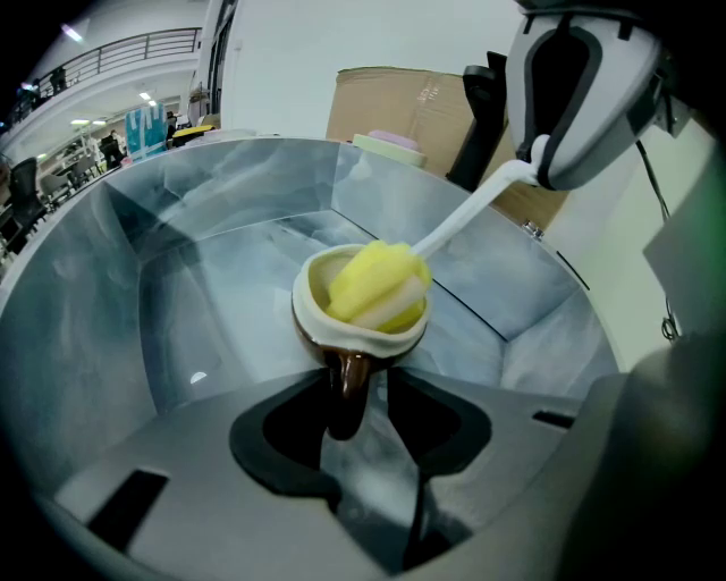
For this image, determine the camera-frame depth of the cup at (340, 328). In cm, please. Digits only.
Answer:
8.9
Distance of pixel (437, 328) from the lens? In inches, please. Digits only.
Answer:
7.6
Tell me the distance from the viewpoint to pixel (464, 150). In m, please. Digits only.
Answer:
0.174
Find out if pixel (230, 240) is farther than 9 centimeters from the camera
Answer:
yes
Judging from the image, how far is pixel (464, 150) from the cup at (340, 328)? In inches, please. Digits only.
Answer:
10.7
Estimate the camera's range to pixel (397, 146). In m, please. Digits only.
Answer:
0.209
